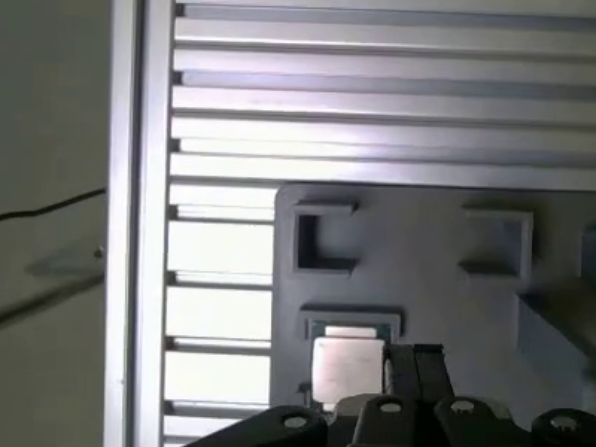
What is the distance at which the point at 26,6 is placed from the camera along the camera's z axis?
1243 millimetres

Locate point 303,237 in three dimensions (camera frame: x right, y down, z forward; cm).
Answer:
(0.3, 0.7, 32.1)

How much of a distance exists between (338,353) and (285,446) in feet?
0.767

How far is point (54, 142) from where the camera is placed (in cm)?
126.0

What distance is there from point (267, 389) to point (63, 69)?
107.5cm

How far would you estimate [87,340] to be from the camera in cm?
129.6

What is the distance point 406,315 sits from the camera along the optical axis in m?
0.343

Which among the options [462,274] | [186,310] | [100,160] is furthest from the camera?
[100,160]

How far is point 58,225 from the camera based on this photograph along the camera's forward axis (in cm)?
127.6

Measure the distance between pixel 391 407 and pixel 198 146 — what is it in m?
0.265

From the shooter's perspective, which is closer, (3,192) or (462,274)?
(462,274)

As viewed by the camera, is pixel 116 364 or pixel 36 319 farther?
pixel 36 319

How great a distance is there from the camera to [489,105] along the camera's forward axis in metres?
0.330

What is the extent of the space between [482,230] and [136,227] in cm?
20.6

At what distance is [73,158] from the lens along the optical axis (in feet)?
4.125

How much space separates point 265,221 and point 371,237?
64mm

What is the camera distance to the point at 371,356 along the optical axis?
33.2cm

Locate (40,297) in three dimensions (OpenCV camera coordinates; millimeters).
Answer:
(-277, 79, 680)

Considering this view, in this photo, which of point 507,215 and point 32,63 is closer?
point 507,215

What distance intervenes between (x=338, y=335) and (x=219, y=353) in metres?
0.078

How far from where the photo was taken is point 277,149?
35.1 cm

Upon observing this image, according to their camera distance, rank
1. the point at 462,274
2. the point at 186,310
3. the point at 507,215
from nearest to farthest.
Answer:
the point at 507,215, the point at 462,274, the point at 186,310

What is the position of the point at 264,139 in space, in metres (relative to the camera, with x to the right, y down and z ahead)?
(-0.019, -0.050, 0.351)
